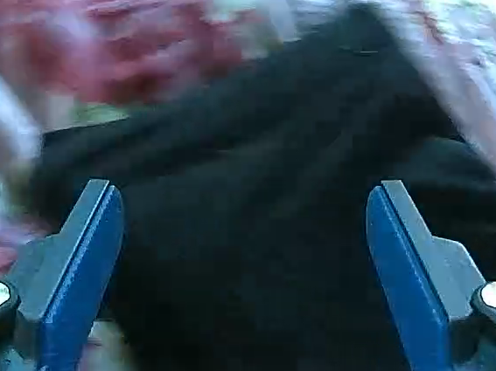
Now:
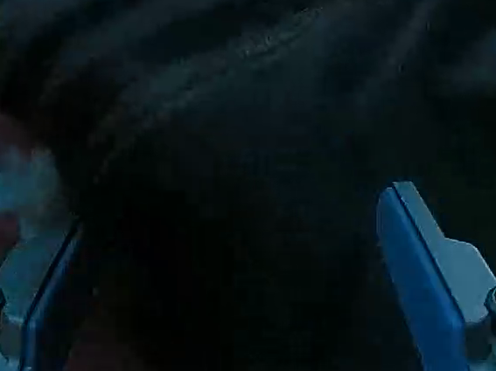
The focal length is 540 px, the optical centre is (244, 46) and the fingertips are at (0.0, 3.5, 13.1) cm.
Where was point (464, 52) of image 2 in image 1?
[396, 157]
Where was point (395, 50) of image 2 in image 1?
[320, 166]
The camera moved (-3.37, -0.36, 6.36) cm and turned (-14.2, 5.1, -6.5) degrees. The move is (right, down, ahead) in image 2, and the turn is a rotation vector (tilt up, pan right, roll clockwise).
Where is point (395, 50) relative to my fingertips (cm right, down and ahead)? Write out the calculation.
Same point in image 1: (320, 166)
Lens distortion: small
Corrected for the turn = (320, 166) rotated by (14.2, -5.1, 6.5) degrees = (264, 35)
Shift in x = 264 − 395 = -131 px
Pixels from centre = 264 − 244 = 20 px
Depth = (focal length × move right − pixels from centre × move ahead) ÷ shift = (540 × (-3.37) − 20 × 6.36) ÷ (-131) = (-1819.8 − 127.2) ÷ (-131) = -1947 ÷ (-131) = 14.9 cm
Right of the camera = (x − centre x) × depth ÷ focal length = (395 − 244) × 14.9 ÷ 540 = 4.2 cm
Down from the camera = (y − centre y) × depth ÷ focal length = (50 − 46) × 14.9 ÷ 540 = 0.1 cm
Offset = (right, down, depth) − fingertips = (4.2, 0.1, 14.9) − (0.0, 3.5, 13.1) = (4.2, -3.4, 1.8) cm
Would closing now pinch that exact spot? no
